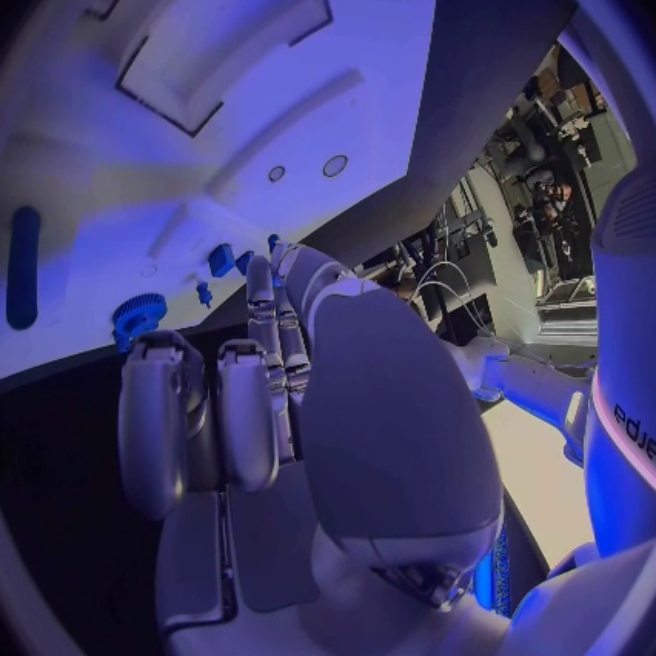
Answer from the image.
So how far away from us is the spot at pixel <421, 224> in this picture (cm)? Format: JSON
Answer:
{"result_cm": 52.2}
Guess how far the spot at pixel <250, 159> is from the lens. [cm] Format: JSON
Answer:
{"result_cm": 10.7}
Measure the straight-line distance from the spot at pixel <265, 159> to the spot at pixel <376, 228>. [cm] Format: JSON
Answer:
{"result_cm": 31.9}
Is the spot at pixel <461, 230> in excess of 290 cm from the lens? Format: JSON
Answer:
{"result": false}
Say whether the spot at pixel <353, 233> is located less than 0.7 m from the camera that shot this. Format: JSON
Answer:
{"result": true}
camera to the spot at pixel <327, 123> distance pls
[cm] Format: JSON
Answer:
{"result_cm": 10.7}
